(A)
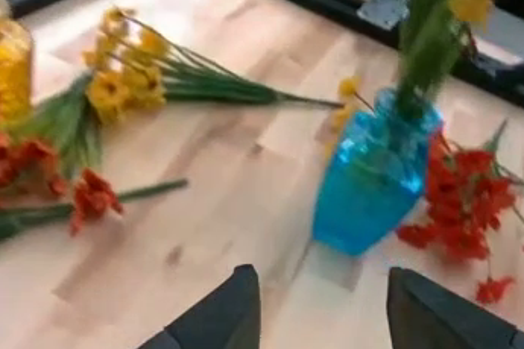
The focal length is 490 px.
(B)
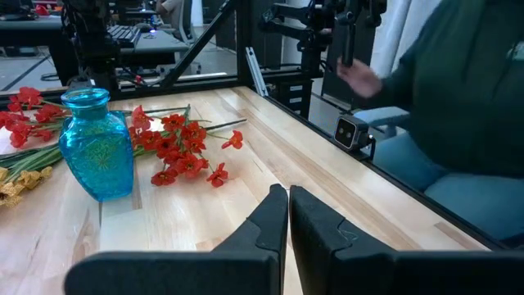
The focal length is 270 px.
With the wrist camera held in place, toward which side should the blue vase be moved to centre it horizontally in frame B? Right
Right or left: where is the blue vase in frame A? Right
